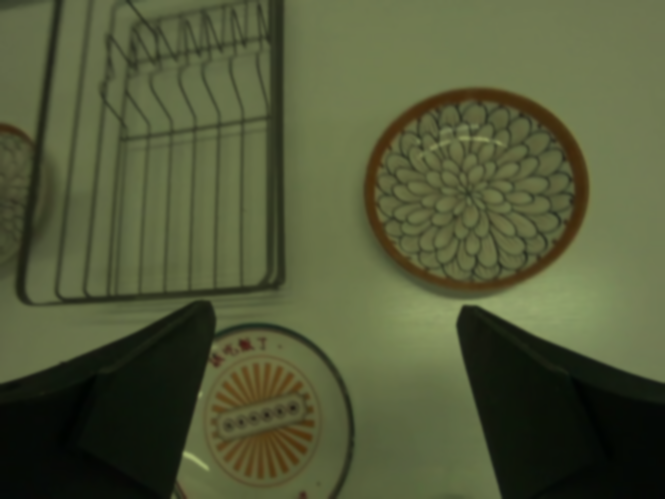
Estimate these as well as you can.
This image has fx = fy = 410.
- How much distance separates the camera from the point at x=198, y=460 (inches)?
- about 16.2 in
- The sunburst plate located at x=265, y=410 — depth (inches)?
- about 16.1 in
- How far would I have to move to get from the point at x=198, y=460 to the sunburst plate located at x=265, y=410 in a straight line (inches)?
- about 3.4 in
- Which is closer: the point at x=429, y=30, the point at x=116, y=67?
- the point at x=429, y=30
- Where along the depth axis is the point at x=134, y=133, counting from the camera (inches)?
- about 20.2 in
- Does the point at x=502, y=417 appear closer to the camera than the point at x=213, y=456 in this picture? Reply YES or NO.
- YES
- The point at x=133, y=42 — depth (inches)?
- about 21.5 in
